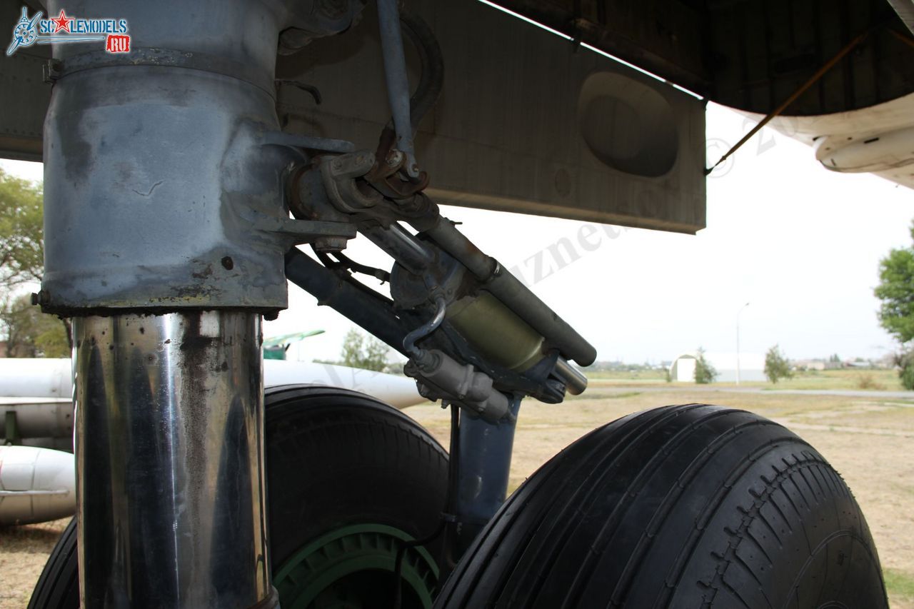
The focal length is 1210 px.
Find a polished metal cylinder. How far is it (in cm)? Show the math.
Position in the image: (172, 462)
Edge pixels: (166, 313), (175, 607)
Size in the image = √((175 − 166)² + (607 − 313)²) = 294 px
Real size ≈ 32.3 cm
Depth = focal length × real size / size in the image = 1210 × 32.3 / 294 = 132.9 cm
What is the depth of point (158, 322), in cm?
132.0
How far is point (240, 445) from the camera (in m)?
1.360
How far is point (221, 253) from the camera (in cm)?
132.7
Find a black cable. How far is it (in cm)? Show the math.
Position in the image: (426, 76)
Edge pixels: (385, 156), (428, 25)
Size in the image = √((428 − 385)² + (156 − 25)²) = 138 px
Real size ≈ 18.8 cm
Depth = focal length × real size / size in the image = 1210 × 18.8 / 138 = 164.8 cm
